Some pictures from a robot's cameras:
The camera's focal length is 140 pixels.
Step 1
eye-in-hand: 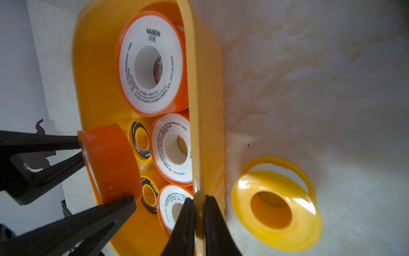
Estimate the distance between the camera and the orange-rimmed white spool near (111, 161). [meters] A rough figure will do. 0.10 meters
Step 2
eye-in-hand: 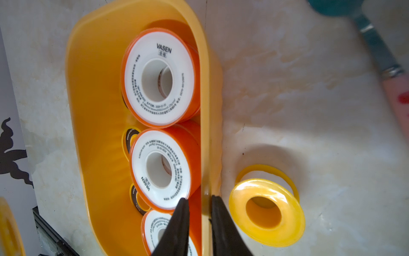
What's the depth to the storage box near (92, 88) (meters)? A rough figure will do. 0.17 meters
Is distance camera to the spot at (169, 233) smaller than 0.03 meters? no
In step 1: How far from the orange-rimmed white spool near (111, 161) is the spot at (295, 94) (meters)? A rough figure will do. 0.14 meters
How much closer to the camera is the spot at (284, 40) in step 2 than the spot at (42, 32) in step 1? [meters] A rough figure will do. 0.29 meters
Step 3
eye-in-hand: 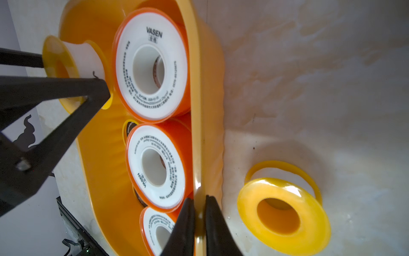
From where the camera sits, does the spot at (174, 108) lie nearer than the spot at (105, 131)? yes
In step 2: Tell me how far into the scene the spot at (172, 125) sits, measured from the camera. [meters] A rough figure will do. 0.13 meters
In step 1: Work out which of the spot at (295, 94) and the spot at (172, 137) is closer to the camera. the spot at (295, 94)
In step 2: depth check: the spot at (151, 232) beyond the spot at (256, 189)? yes
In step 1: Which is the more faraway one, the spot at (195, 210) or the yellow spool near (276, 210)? the yellow spool near (276, 210)
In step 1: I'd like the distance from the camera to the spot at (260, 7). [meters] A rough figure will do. 0.11 meters
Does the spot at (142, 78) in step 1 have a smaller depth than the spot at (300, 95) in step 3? no
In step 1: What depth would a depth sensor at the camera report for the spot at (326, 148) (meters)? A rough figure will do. 0.10 meters
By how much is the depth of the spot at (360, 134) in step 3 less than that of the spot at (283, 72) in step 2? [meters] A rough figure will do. 0.03 meters
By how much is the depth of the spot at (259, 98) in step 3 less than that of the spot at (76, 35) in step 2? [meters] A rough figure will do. 0.02 meters
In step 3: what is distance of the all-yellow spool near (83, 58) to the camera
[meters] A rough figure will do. 0.12 meters
